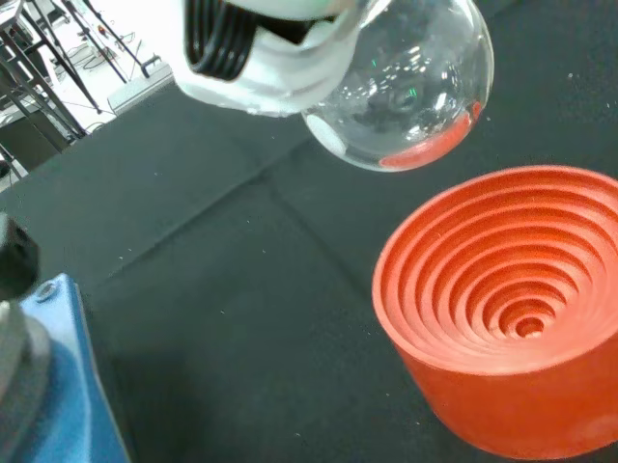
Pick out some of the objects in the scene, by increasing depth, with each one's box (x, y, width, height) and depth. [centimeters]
1. blue metal base: [20, 275, 109, 188], 22.1 cm
2. red round stepped holder: [373, 166, 245, 293], 22.7 cm

